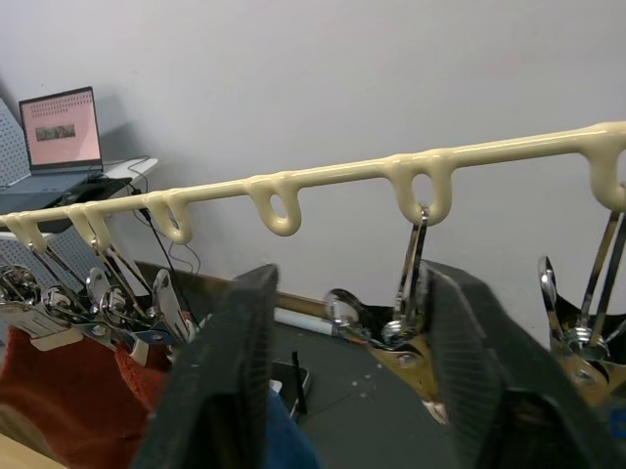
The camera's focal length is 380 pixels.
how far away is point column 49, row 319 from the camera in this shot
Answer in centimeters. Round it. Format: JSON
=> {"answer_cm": 16}
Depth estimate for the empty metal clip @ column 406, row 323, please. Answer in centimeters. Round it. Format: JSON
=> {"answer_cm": 10}
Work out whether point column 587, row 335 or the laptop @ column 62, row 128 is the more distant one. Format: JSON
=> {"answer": "laptop @ column 62, row 128"}
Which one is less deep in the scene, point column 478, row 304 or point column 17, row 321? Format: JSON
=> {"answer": "point column 478, row 304"}
